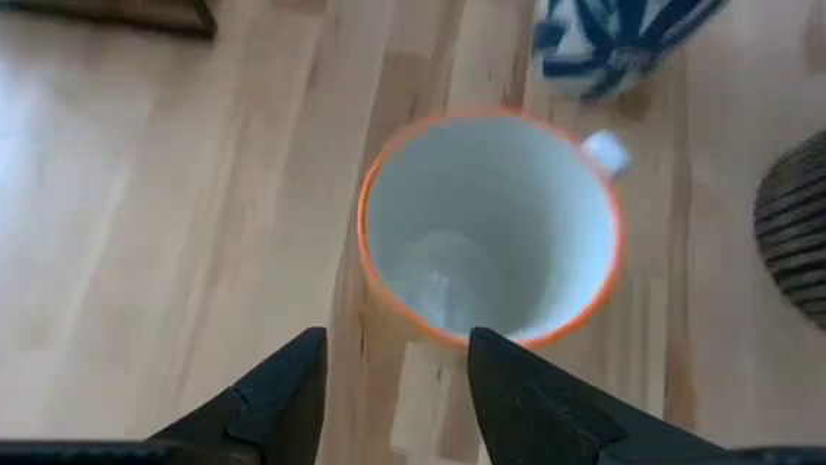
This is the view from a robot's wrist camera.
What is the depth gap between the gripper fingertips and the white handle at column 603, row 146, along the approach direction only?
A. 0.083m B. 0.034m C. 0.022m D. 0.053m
A
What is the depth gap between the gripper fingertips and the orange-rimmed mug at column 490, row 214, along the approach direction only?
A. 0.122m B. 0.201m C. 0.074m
A
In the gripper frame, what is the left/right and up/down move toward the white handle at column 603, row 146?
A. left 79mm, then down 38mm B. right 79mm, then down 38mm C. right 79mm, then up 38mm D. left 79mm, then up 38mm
C
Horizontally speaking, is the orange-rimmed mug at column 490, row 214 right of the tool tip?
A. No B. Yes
B
